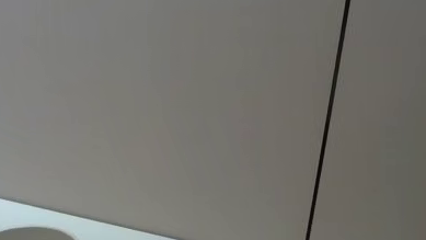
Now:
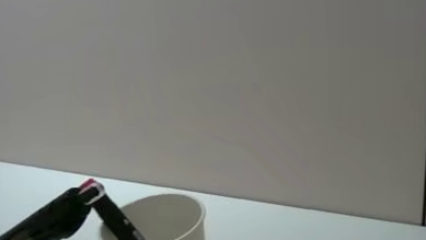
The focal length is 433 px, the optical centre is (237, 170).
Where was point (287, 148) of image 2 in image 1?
[174, 177]
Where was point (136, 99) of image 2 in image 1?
[0, 99]
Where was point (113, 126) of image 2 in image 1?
out of view
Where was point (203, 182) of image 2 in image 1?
[72, 203]
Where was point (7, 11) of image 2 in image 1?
out of view
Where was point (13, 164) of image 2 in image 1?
out of view
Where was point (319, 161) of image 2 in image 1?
[207, 194]
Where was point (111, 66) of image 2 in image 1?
out of view
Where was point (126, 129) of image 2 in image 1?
out of view
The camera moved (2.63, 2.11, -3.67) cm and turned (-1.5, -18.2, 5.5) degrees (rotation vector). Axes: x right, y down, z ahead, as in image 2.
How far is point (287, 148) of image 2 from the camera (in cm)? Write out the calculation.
In image 1: (174, 177)
Lens distortion: small
With the camera's turn undone = (174, 177) rotated by (1.5, 18.2, -5.5) degrees = (313, 165)
Parallax in x = 313 - 287 = 26 px
Pixels from centre = 313 - 237 = 76 px
Depth = (focal length * move right - pixels from centre * move ahead) / parallax = (433 * 2.63 - 76 * (-3.67)) / 26 = (1138.79 - (-278.92)) / 26 = 1417.71 / 26 = 54.5 cm
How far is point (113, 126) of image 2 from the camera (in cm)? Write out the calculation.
In image 1: out of view, so can't triangulate
Depth by eye ≈ 66.9 cm
